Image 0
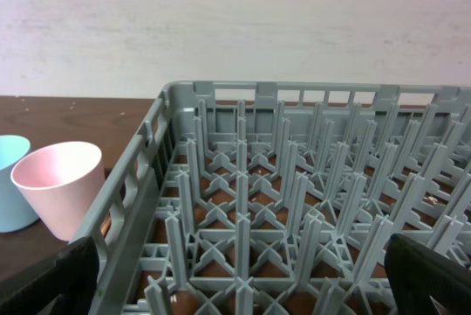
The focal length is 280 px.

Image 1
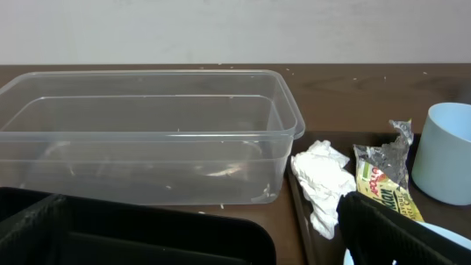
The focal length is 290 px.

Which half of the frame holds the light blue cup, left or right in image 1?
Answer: right
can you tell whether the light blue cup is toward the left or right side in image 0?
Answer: left
